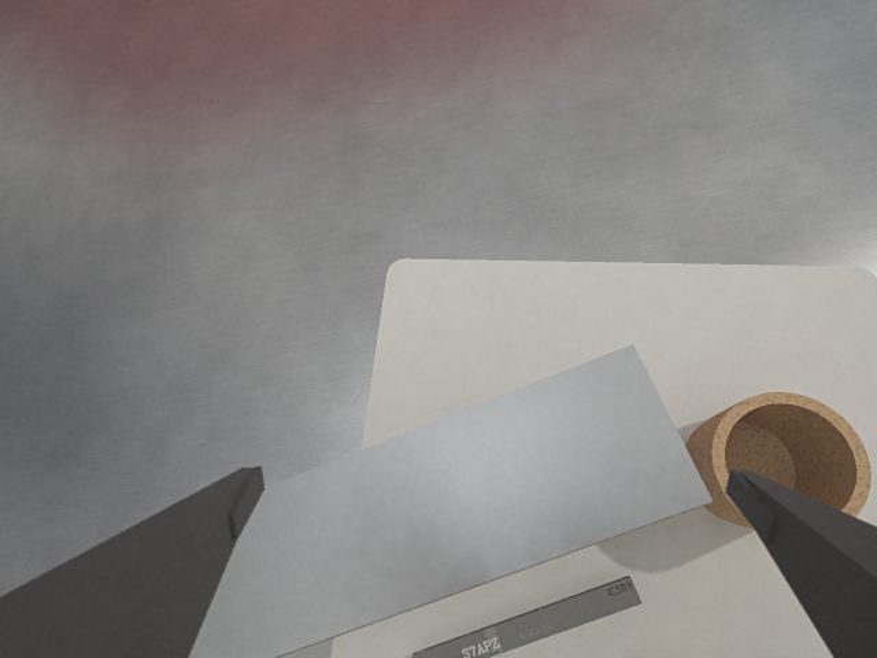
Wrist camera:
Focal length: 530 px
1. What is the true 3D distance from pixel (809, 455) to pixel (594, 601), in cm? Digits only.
11.7
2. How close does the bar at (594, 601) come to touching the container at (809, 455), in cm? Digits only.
4.9
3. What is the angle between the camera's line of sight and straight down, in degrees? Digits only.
21
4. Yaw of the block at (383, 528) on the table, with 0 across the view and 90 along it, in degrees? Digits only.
19
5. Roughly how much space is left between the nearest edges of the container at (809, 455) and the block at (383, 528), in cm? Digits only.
1.7
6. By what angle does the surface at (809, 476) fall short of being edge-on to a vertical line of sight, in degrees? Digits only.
2
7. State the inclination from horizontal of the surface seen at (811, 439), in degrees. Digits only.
89
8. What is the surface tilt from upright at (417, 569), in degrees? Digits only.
90
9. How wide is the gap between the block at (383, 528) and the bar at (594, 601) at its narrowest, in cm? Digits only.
2.8
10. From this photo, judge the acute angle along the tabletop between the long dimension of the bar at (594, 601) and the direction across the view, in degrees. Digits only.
20
